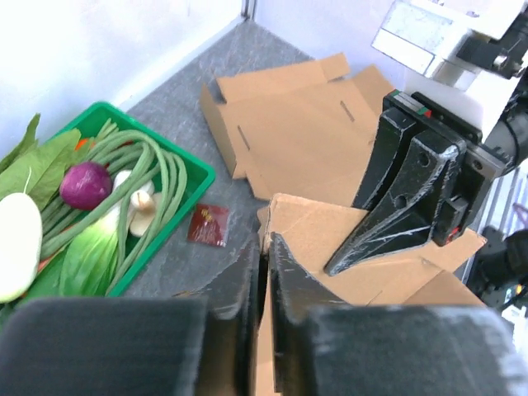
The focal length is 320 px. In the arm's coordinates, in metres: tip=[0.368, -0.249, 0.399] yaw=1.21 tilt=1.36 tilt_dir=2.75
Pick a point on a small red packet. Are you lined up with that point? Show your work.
Small red packet: at (208, 228)
Where the gripper would land, going straight down: (229, 330)
Offset right in the image ≈ -0.044 m
Offset up in the image ≈ 0.159 m
Image right, in the arm's axes = (cos(yaw), sin(yaw)) = (cos(1.21), sin(1.21)) = (0.353, 0.936)
Image up, in the arm's axes = (-sin(yaw), cos(yaw)) = (-0.936, 0.353)
Move = offset right · image right + offset up · image up = -0.044 · (0.353, 0.936) + 0.159 · (-0.936, 0.353) = (-0.164, 0.015) m
New position = tip + move = (0.368, -0.249) + (-0.164, 0.015) = (0.204, -0.234) m
Length of the move = √((-0.164)² + 0.015²) = 0.165 m
Lined up (within 0.02 m)? 0.165 ≥ 0.02, so no
